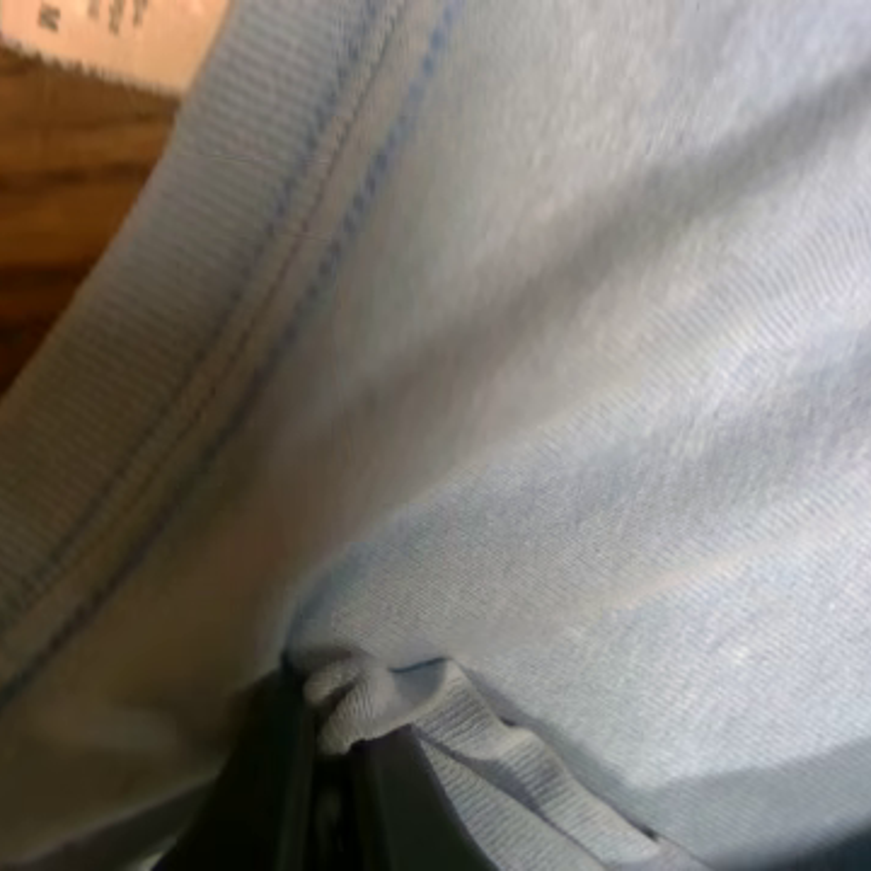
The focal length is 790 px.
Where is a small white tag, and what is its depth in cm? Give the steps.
Position in the image: (134, 39)
Opposite edges: (10, 47), (209, 47)
Size in pixels = 209 − 10 = 199 px
Physical size ≈ 2.1 cm
Depth = focal length × physical size / size in pixels = 790 × 2.1 / 199 = 8.3 cm
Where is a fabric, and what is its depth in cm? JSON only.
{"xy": [555, 407], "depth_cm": 9.4}
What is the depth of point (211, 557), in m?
0.09
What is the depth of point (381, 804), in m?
0.06
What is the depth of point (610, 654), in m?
0.10
